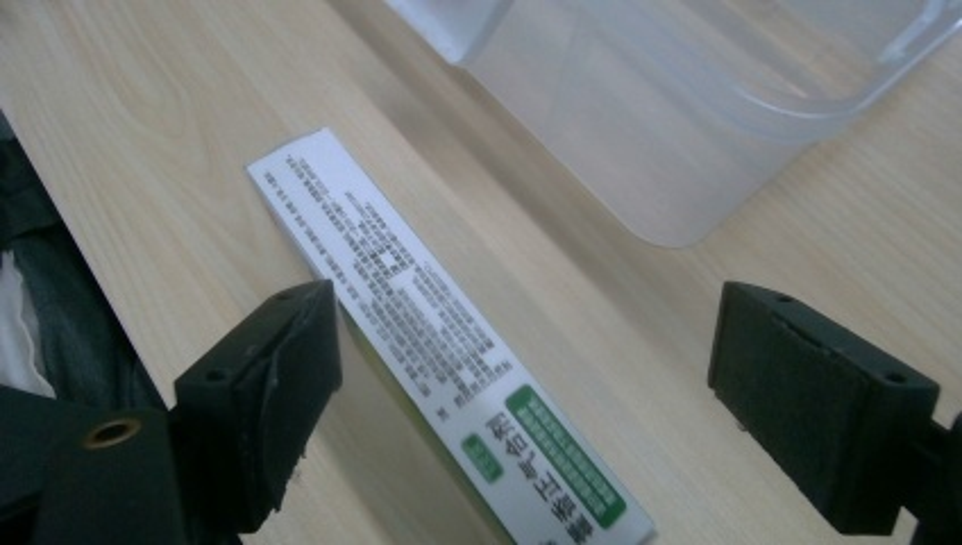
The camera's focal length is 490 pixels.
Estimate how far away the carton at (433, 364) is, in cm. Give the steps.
Physical size ≈ 2.7 cm
Edge pixels: (403, 390), (487, 321)
Apparent size = √((487 - 403)² + (390 - 321)²) = 109 px
Depth = focal length × physical size / apparent size = 490 × 2.7 / 109 = 12.1 cm
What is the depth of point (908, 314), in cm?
24.2
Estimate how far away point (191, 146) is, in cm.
25.0
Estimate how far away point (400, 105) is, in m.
0.27
